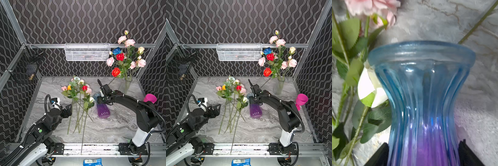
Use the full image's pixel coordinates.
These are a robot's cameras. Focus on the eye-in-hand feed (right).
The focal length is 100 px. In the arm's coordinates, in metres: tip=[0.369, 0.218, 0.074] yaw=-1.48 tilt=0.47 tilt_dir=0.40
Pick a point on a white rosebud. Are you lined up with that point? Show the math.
White rosebud: at (367, 89)
Where the gripper would land: (429, 123)
Offset right in the picture ≈ -0.072 m
Offset up in the picture ≈ 0.050 m
Picture right, in the arm's axes = (cos(yaw), sin(yaw)) = (cos(-1.48), sin(-1.48)) = (0.091, -0.996)
Picture up, in the arm's axes = (-sin(yaw), cos(yaw)) = (0.996, 0.091)
Move = offset right · picture right + offset up · picture up = -0.072 · (0.091, -0.996) + 0.050 · (0.996, 0.091) = (0.043, 0.076) m
Target = tip + move = (0.369, 0.218) + (0.043, 0.076) = (0.412, 0.294) m
Length of the move = √(0.043² + 0.076²) = 0.087 m
Lined up (within 0.02 m)? 0.087 ≥ 0.02, so no
